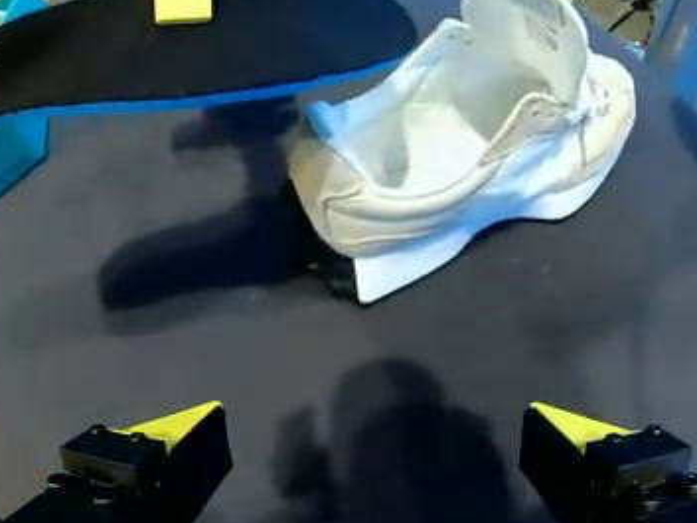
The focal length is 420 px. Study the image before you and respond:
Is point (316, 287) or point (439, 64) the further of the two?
point (316, 287)

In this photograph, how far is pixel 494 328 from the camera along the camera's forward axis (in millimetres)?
250

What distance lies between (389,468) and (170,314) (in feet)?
0.598

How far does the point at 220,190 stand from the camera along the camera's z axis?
320 millimetres

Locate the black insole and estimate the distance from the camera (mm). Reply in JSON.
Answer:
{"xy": [147, 36], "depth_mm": 117}

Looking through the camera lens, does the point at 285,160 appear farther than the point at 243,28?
Yes

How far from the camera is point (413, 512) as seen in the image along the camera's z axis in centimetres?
21.1

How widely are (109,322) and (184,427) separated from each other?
9.90 inches

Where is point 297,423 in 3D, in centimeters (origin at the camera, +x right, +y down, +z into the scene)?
(-3.2, 9.9, 24.2)

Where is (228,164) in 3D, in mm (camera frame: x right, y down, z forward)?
(-101, -80, 331)

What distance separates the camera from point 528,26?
18.9 centimetres

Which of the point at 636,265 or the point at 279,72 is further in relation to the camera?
the point at 636,265

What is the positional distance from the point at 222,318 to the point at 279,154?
13.9 cm

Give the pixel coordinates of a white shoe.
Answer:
(470, 147)

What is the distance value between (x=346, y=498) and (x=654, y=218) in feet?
0.992

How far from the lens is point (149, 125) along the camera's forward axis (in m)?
0.369

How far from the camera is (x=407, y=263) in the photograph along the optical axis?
0.822 ft

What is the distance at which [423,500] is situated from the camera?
213 mm

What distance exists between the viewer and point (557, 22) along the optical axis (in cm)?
16.4
